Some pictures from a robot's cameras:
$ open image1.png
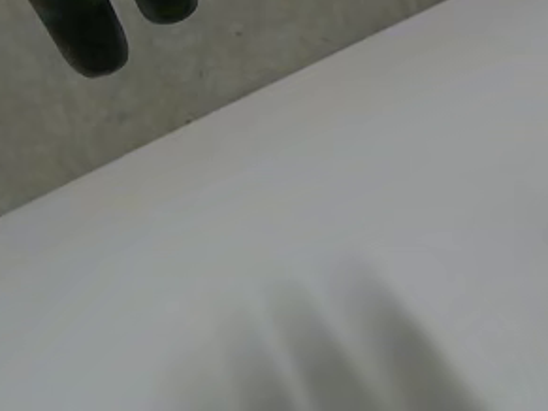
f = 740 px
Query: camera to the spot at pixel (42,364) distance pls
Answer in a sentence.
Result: From where the picture was taken, the spot at pixel (42,364) is about 40.3 cm away.
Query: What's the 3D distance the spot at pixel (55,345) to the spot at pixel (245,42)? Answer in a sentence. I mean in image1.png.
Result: Taking depth into account, the spot at pixel (55,345) and the spot at pixel (245,42) are 33.7 cm apart.
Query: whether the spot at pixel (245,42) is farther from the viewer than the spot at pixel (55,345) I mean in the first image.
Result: yes
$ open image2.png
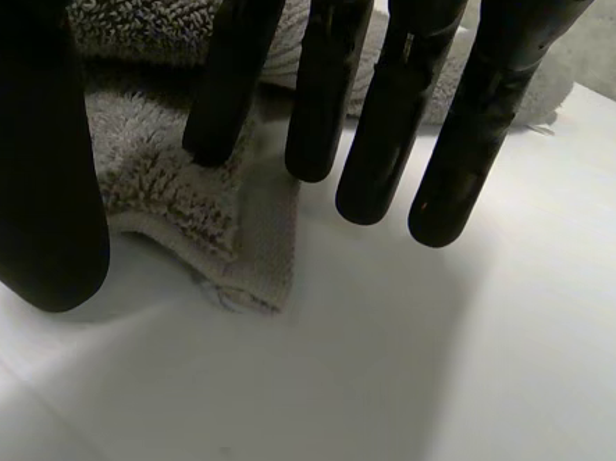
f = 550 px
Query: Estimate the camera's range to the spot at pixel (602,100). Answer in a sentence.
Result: The spot at pixel (602,100) sits 50.1 cm from the camera.
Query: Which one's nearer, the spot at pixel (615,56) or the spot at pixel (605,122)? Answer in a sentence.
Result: Of the two, the spot at pixel (615,56) and the spot at pixel (605,122), the one nearest the camera is the spot at pixel (605,122).
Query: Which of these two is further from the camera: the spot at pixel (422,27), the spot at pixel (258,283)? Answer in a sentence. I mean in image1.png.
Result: From the camera's viewpoint, the farther of the spot at pixel (422,27) and the spot at pixel (258,283) is the spot at pixel (422,27).
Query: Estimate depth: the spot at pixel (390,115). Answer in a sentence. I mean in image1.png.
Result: The range from the camera to the spot at pixel (390,115) is 48.7 cm.
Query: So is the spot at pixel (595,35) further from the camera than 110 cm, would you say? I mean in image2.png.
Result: no
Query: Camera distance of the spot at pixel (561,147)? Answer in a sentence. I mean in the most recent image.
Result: In camera coordinates, the spot at pixel (561,147) has a depth of 34.8 cm.
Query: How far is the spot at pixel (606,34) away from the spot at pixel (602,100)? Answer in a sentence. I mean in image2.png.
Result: The spot at pixel (606,34) and the spot at pixel (602,100) are 5.7 cm apart.
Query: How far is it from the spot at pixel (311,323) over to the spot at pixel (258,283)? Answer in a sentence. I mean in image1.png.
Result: As the crow flies, the spot at pixel (311,323) to the spot at pixel (258,283) is 5.5 cm.
